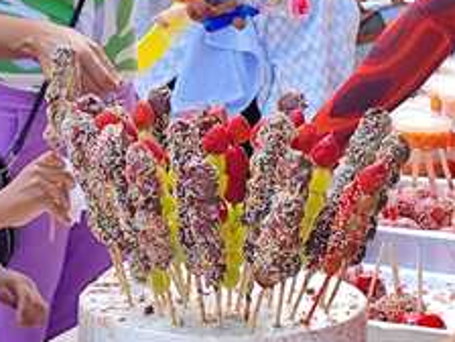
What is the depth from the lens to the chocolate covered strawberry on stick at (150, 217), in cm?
166.4
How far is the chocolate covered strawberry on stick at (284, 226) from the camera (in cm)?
161.8
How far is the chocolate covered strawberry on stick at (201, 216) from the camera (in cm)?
165.9
